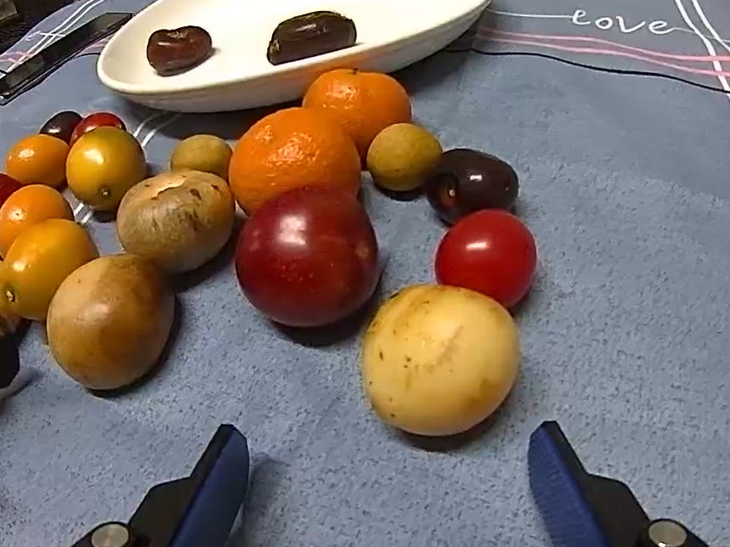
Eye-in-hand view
I'd like to know the width of the pale yellow round fruit at (438,347).
0.036m
Q: distance between the pale yellow round fruit at (438,347) and the black phone at (47,60)?
0.482m
If I'm looking through this camera, how far away is the cherry tomato at (485,256)?
0.140m
